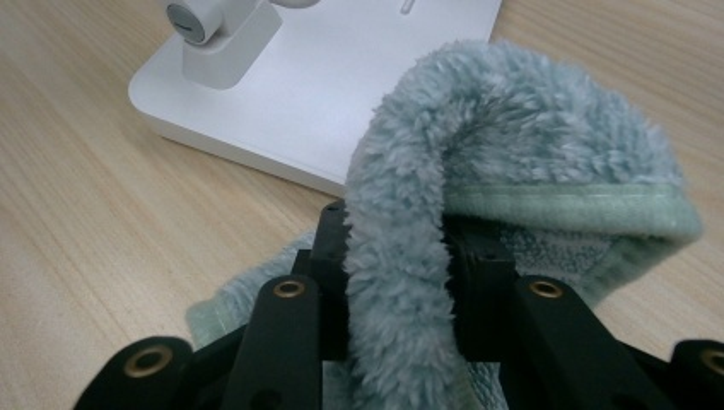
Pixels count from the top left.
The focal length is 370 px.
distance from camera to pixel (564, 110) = 3 in
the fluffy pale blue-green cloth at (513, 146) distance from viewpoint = 3 in
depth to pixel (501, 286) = 3 in
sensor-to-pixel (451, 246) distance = 3 in
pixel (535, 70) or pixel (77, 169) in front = Pixel (535, 70)
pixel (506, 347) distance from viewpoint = 3 in
